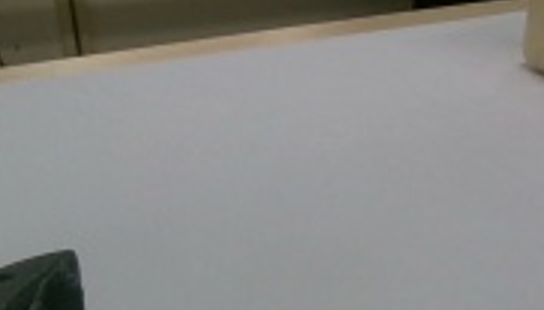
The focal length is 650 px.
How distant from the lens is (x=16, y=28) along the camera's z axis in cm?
145.9

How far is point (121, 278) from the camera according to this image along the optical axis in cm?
25.7

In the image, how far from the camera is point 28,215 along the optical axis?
29.7cm

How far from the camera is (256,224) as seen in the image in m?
0.290

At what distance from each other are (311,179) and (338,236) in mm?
52

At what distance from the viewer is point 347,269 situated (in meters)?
0.261

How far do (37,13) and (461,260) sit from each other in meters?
1.375

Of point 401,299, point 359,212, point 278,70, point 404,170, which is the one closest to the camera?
point 401,299

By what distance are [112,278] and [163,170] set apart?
3.47 inches

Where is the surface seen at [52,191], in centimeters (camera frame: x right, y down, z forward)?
(-10.2, 1.8, 31.6)

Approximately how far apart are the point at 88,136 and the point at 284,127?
10.7 centimetres

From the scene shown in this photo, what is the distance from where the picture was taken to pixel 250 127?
0.380 m

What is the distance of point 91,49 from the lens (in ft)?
5.152

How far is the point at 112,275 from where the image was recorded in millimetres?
258

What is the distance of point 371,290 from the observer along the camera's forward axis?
248 mm

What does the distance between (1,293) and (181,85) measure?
0.362 m

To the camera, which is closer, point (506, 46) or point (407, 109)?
point (407, 109)

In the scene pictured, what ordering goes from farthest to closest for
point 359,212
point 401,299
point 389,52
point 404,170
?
point 389,52
point 404,170
point 359,212
point 401,299

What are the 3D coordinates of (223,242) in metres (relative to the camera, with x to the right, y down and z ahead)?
(-0.020, 0.037, 0.278)

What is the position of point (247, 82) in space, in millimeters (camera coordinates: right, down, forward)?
(-15, -46, 443)

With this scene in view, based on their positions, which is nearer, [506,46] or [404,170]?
[404,170]

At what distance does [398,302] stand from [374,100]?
19.9 centimetres

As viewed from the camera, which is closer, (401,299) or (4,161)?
(401,299)
